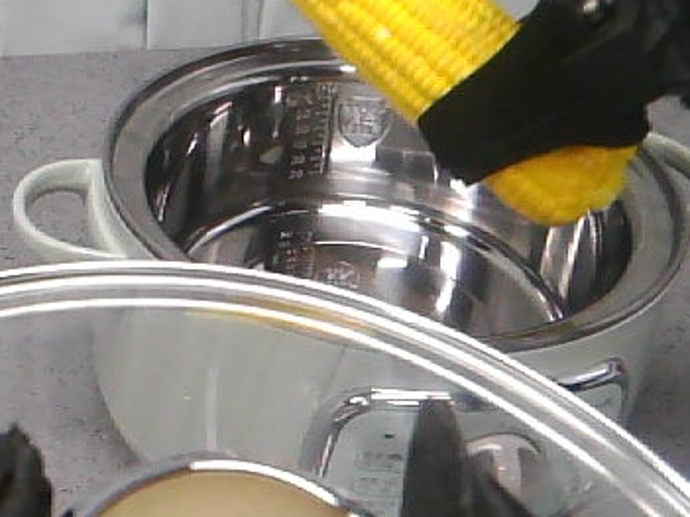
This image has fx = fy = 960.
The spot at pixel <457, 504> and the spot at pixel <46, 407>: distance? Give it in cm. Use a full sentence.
The actual distance between the spot at pixel <457, 504> and the spot at pixel <46, 407> is close to 36.3 cm.
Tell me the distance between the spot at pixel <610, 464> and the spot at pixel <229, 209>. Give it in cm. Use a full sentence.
The segment joining the spot at pixel <610, 464> and the spot at pixel <229, 209> has a length of 33.3 cm.
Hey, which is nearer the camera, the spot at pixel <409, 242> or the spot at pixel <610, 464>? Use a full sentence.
Between the spot at pixel <409, 242> and the spot at pixel <610, 464>, the lens is nearest to the spot at pixel <610, 464>.
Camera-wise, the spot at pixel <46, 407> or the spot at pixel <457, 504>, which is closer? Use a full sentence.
Looking at the spot at pixel <46, 407> and the spot at pixel <457, 504>, what sits nearer the lens is the spot at pixel <457, 504>.
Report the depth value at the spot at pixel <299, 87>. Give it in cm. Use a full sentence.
Seen from the camera, the spot at pixel <299, 87> lies at a depth of 48.7 cm.
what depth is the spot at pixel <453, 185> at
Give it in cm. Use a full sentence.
By my estimate, the spot at pixel <453, 185> is 50.5 cm from the camera.
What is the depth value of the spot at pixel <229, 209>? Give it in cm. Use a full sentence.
The spot at pixel <229, 209> has a depth from the camera of 48.4 cm.
